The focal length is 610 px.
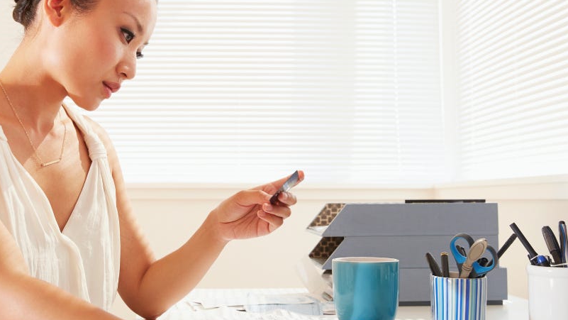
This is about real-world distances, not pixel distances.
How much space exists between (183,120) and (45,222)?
124 centimetres

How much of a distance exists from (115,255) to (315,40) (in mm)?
1340

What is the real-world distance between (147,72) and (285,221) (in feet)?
2.43

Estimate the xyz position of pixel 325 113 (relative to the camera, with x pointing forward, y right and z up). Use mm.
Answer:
(2265, 149, 173)

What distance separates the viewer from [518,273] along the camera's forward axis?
5.07 ft

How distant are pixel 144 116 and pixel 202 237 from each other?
1.08 metres

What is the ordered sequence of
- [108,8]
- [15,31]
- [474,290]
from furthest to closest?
[15,31], [108,8], [474,290]

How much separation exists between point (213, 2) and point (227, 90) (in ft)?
1.10

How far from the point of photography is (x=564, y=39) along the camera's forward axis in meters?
1.60

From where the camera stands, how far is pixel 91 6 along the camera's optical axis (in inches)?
41.7

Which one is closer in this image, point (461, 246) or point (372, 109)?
point (461, 246)

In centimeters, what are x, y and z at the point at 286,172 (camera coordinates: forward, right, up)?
(223, 1, -5)

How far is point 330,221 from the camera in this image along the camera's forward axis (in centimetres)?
141

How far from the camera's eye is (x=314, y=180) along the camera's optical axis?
2237 mm

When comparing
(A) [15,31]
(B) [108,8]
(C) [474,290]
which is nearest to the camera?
(C) [474,290]

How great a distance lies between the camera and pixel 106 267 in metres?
1.12

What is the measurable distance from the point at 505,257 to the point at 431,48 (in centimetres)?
98

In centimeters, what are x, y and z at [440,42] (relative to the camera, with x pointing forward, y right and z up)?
(234, 58, 44)

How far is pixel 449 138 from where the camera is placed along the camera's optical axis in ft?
7.54

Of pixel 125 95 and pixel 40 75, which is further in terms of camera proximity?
pixel 125 95

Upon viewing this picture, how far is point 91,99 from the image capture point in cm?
112

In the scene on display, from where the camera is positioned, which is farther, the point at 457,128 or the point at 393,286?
the point at 457,128

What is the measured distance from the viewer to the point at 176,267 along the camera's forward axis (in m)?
1.18
